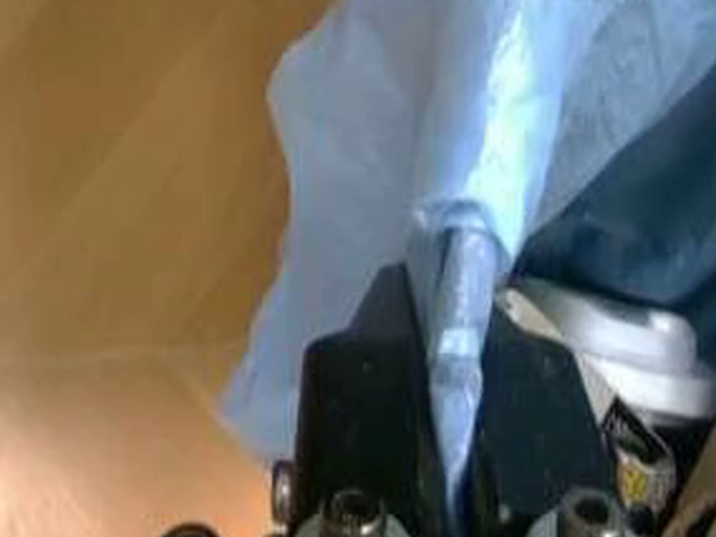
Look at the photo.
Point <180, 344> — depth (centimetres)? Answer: 81.4 cm
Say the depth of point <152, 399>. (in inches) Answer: 31.4 in
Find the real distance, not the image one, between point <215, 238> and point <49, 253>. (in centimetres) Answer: 16.2 cm
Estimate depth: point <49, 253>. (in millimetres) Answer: 801 mm
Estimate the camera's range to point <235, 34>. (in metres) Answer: 0.894 m
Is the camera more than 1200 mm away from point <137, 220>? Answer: no
